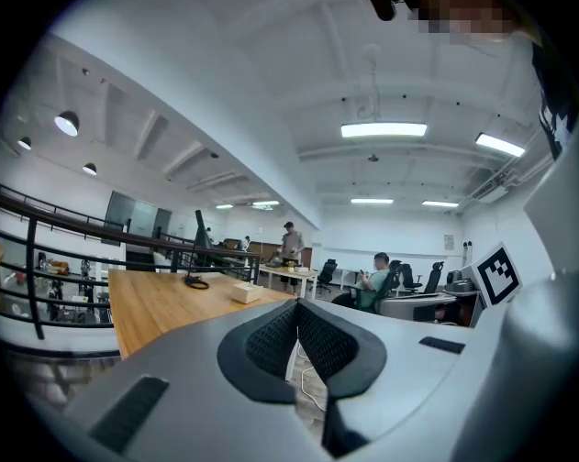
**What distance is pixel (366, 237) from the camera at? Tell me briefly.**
The scene depth at pixel (366, 237) is 4.92 m.

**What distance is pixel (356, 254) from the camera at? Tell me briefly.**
The scene depth at pixel (356, 254) is 5.00 m.

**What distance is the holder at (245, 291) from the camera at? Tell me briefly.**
The scene depth at the holder at (245, 291) is 0.74 m.

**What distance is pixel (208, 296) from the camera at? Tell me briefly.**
The scene depth at pixel (208, 296) is 0.72 m.

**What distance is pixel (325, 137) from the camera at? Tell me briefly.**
The scene depth at pixel (325, 137) is 2.75 m.

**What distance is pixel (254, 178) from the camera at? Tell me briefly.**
The scene depth at pixel (254, 178) is 2.16 m.

